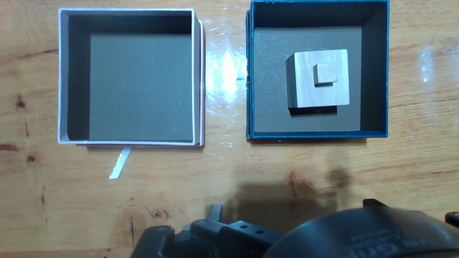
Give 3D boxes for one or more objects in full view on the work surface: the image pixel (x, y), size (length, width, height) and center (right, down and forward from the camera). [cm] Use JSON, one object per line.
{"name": "white open box", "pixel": [128, 77], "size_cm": [15.2, 15.0, 8.0], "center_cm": [-10.7, -5.6, 38.7]}

